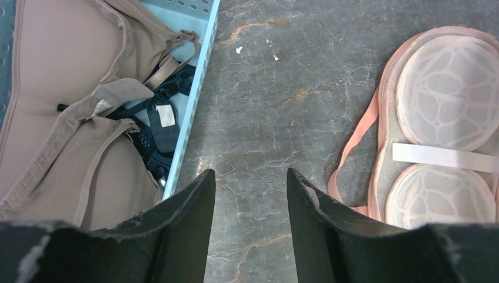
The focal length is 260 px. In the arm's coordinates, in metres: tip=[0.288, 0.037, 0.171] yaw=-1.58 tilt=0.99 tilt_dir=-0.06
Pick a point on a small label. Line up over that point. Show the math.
Small label: at (167, 117)
Spot straight below the gripper: (241, 171)
Gap right in the picture ≈ -0.083 m
Gap up in the picture ≈ 0.060 m
Picture right, in the arm's axes = (cos(yaw), sin(yaw)) = (cos(-1.58), sin(-1.58)) = (-0.009, -1.000)
Picture up, in the arm's axes = (-sin(yaw), cos(yaw)) = (1.000, -0.009)
Move = gap right × picture right + gap up × picture up = -0.083 × (-0.009, -1.000) + 0.060 × (1.000, -0.009) = (0.061, 0.082) m
New position = tip + move = (0.288, 0.037) + (0.061, 0.082) = (0.349, 0.119) m
Distance to move = √(0.061² + 0.082²) = 0.102 m
Lined up already (within 0.02 m)? 0.102 ≥ 0.02, so no
